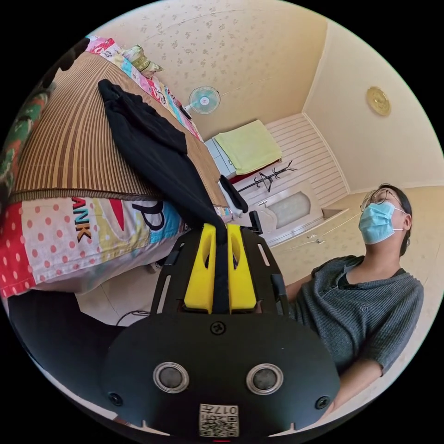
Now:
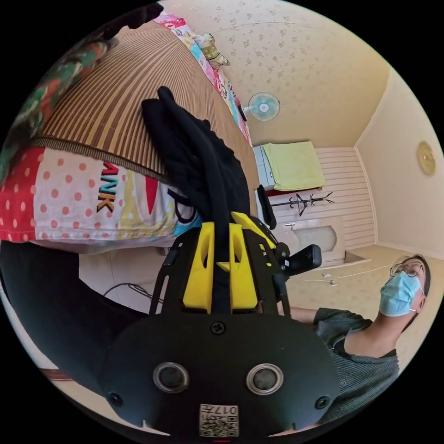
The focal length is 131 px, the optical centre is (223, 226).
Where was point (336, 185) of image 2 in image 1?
[294, 153]
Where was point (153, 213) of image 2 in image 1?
[126, 229]
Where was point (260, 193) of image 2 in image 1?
[224, 183]
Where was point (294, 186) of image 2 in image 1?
[255, 166]
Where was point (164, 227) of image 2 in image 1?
[140, 238]
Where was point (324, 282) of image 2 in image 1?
[311, 243]
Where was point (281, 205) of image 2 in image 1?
[248, 187]
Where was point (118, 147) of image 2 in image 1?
[79, 181]
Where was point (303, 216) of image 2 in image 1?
[272, 191]
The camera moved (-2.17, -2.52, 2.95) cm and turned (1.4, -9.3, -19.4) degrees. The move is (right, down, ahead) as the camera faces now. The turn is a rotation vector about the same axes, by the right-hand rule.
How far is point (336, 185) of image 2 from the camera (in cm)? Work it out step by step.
Match in image 1: (294, 153)
Lens distortion: too large to triangulate
Depth by eye: about 225.4 cm
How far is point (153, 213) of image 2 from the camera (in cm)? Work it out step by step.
Match in image 1: (126, 229)
Lens distortion: too large to triangulate
Depth by eye: about 24.3 cm
